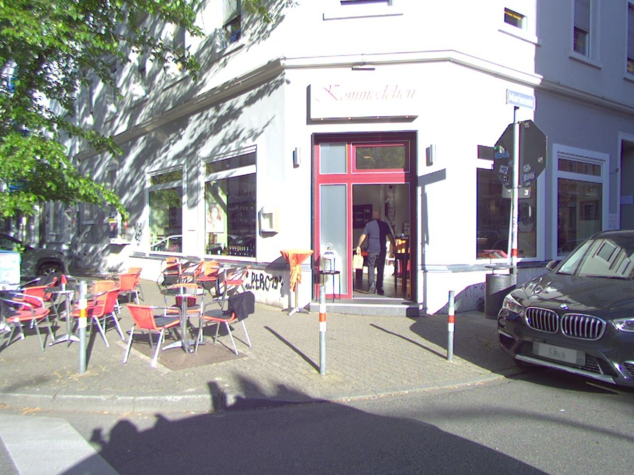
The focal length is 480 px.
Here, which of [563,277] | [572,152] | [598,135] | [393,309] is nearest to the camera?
[563,277]

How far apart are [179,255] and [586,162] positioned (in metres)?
10.8

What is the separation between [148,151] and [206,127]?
3.52 metres

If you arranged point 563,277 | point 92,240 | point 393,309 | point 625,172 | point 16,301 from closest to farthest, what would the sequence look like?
point 563,277, point 16,301, point 393,309, point 625,172, point 92,240

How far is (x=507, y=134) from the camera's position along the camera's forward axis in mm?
6971

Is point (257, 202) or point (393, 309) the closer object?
point (393, 309)

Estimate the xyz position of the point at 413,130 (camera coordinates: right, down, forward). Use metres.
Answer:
(1.81, -1.94, 9.08)

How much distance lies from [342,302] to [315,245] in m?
1.24

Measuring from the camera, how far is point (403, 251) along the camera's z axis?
10865mm

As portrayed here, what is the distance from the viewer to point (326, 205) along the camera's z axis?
9.35 meters

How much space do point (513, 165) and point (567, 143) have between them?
5.14 m

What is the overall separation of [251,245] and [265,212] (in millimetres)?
924

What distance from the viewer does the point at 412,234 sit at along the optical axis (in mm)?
9097

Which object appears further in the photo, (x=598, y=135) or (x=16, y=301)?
(x=598, y=135)

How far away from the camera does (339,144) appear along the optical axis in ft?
30.4

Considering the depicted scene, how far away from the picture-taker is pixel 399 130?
29.8 ft

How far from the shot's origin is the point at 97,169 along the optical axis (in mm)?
17817

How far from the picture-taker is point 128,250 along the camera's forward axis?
49.6 feet

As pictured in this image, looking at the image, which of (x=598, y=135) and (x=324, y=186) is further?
(x=598, y=135)

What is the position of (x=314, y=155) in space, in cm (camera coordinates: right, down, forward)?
(-6, -150, 914)

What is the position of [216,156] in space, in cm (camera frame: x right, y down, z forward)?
(-234, -182, 1109)

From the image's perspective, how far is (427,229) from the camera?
28.9ft

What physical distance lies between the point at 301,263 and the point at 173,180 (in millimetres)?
5874
